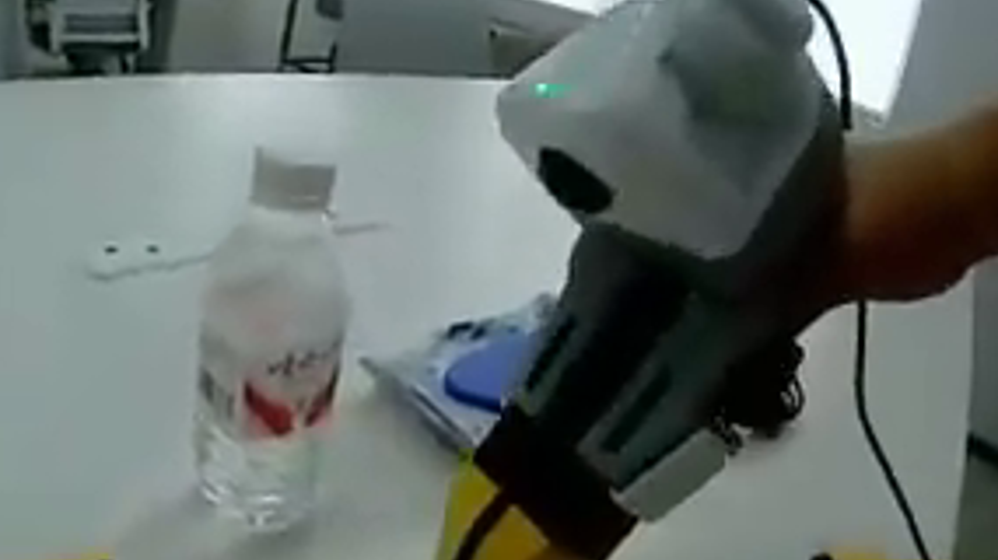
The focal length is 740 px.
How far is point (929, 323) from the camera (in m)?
0.82
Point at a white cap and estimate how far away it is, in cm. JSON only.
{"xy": [285, 180], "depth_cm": 26.2}
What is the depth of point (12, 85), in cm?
87.3
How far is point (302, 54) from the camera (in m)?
3.37
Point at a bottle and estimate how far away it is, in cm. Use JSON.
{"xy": [278, 306], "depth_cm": 27.1}
